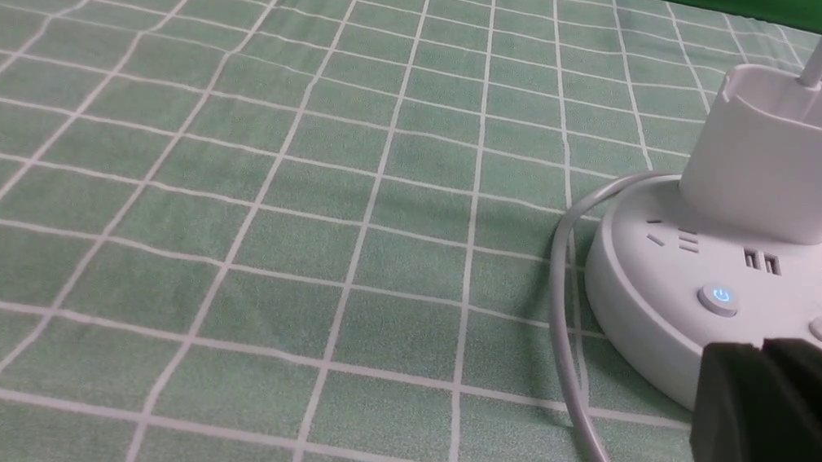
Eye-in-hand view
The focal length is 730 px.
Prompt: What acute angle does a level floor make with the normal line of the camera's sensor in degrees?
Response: approximately 40 deg

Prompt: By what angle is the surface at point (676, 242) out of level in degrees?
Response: approximately 1 deg

